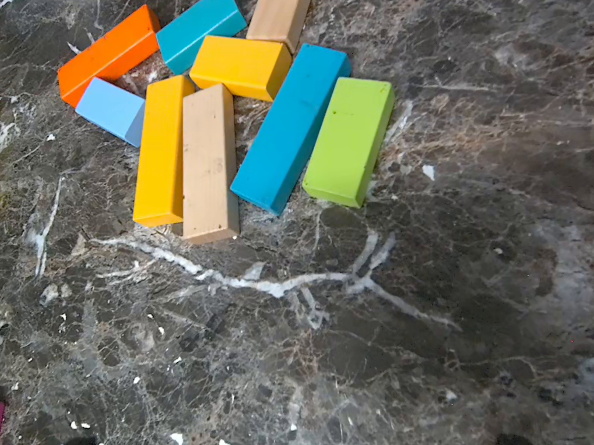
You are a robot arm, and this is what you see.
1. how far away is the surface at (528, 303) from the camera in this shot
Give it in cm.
16.7 cm
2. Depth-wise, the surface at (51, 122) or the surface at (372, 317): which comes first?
the surface at (372, 317)
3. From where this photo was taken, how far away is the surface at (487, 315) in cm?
17.1 cm
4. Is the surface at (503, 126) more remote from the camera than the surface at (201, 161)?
no
